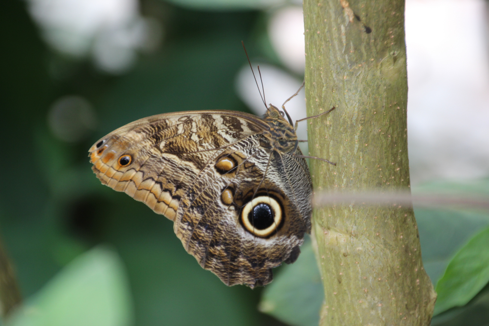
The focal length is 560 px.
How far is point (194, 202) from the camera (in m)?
0.184
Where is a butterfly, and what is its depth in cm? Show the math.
Position in the image: (217, 184)
Opposite edges: (110, 133), (309, 231)
Size in the image = sqrt((309 - 110)^2 + (231 - 133)^2) = 222 px
Actual size ≈ 7.3 cm
Distance = focal length * actual size / size in the image = 560 * 7.3 / 222 = 18.4 cm
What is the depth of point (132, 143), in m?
0.182
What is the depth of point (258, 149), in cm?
18.5
